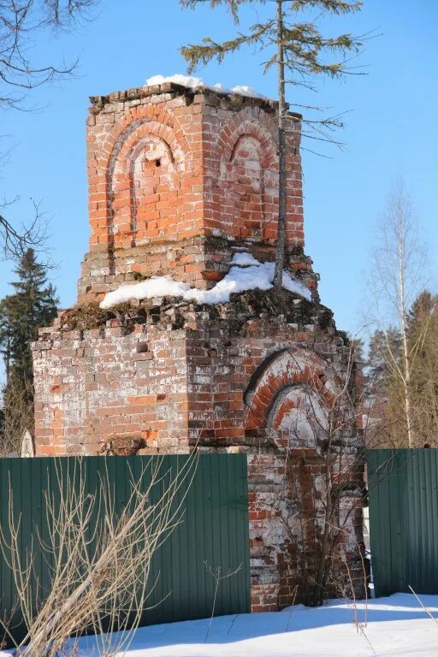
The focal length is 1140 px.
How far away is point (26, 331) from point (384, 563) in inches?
852

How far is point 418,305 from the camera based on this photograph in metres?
36.2

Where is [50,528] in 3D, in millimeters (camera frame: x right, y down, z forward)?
(-1319, 1567, 8969)

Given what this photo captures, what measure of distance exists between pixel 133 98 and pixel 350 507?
4783 mm

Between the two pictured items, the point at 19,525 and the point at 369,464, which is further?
the point at 369,464

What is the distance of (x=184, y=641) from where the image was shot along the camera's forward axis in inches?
353

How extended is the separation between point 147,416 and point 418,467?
325 centimetres

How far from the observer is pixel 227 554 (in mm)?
10320

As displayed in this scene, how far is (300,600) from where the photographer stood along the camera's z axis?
11.0m

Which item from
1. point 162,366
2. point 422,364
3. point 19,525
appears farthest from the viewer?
point 422,364

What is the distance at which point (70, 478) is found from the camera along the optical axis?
9.20 m

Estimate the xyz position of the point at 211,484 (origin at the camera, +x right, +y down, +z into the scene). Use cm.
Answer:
(-6, 139, 1019)

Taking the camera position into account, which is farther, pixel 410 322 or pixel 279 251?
pixel 410 322

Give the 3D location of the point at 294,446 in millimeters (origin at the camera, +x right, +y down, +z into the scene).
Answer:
(745, 1158, 11250)

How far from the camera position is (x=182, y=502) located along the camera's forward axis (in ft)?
32.4

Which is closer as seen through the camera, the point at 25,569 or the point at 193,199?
the point at 25,569

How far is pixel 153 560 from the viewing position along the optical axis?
971cm

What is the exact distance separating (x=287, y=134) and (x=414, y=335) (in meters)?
21.5

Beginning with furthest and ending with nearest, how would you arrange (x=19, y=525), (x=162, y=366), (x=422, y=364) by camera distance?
(x=422, y=364) → (x=162, y=366) → (x=19, y=525)

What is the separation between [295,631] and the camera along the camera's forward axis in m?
9.45

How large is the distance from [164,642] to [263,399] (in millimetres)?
2905

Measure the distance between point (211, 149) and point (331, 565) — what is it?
4294mm

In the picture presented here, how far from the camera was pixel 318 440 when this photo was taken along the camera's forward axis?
449 inches
